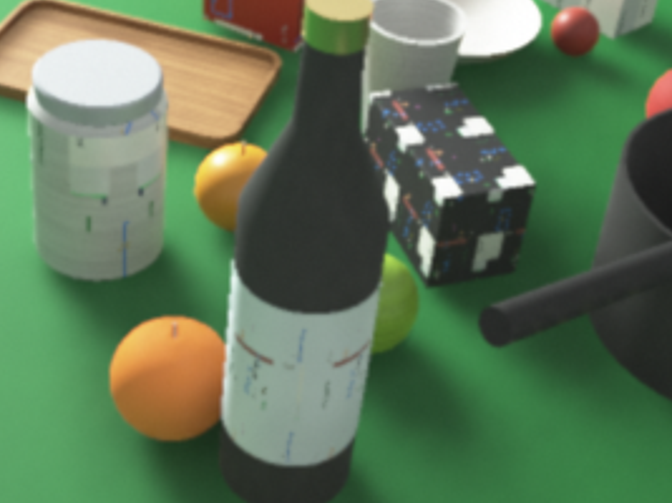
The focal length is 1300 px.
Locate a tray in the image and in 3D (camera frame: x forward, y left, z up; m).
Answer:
(192,64), at (1.074, 0.119, 0.155)

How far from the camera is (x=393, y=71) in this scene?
96.2 centimetres

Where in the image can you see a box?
(449, 184)

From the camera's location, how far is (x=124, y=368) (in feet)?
2.399

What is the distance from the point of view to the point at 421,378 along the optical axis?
82.4cm

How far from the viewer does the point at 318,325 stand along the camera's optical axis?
641mm

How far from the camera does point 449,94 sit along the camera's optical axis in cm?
93.8

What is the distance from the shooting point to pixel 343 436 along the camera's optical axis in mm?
710

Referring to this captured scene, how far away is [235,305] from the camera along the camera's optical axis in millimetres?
664

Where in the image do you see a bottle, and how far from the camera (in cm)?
[305,277], 62.1 cm

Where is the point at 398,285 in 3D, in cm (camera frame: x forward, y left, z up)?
(80.5, -3.9, -2.1)

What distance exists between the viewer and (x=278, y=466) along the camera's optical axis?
0.707 metres
